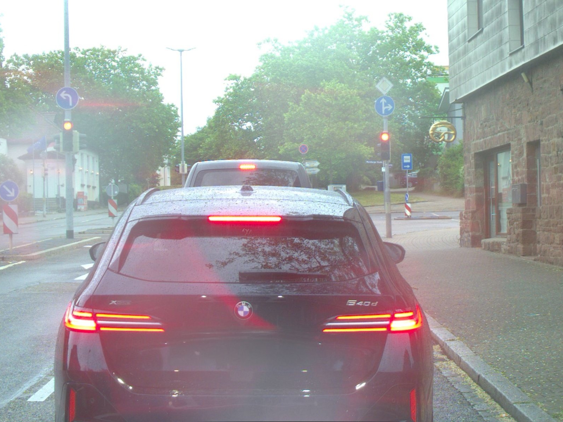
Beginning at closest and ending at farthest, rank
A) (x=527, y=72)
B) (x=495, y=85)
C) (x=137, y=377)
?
(x=137, y=377), (x=527, y=72), (x=495, y=85)

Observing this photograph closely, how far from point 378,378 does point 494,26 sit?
62.1 ft

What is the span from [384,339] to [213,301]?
766mm

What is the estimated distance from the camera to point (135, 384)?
5.29 metres

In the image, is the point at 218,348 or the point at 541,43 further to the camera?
the point at 541,43

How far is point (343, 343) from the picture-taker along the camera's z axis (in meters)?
5.31

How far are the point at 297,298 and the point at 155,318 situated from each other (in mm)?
636

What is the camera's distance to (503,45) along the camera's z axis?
2268 cm

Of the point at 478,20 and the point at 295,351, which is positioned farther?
the point at 478,20

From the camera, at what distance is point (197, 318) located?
533 cm

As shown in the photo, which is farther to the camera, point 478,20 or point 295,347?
point 478,20

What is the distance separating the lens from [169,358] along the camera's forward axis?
527cm

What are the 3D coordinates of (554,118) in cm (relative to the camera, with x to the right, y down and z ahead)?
(460, -155, 2030)

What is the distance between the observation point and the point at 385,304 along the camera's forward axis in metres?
5.33

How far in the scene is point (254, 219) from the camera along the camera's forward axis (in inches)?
209

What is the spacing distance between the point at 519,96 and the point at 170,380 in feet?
60.0

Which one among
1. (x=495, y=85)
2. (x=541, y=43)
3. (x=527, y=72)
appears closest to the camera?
(x=541, y=43)

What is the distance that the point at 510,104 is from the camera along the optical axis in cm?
2343

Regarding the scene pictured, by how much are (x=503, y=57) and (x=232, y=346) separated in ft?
60.5

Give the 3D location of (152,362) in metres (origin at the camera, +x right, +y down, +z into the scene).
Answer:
(-0.56, 0.66, 5.26)

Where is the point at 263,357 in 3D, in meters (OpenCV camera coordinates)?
(-0.08, 0.63, 5.26)

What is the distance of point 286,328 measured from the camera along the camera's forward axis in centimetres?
529

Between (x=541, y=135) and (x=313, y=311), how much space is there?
54.1 feet
